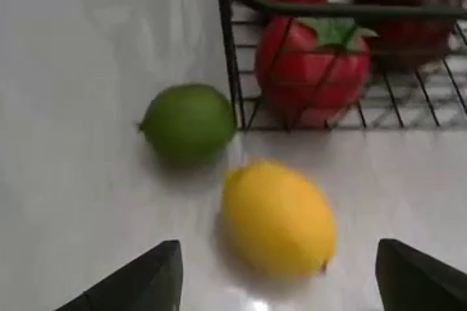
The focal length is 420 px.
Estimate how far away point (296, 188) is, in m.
0.211
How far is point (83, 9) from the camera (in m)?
0.316
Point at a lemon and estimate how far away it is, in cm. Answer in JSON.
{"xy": [275, 218], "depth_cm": 20.7}
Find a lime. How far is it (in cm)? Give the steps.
Location: (188, 124)
Edges: (157, 155), (220, 92)
Size in the image = √((220 - 157)² + (155 - 92)²) = 89 px
Real size ≈ 5.3 cm
Distance = focal length × real size / size in the image = 420 × 5.3 / 89 = 25.0 cm
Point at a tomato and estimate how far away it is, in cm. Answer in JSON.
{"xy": [312, 64], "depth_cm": 24.1}
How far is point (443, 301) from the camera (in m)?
0.077
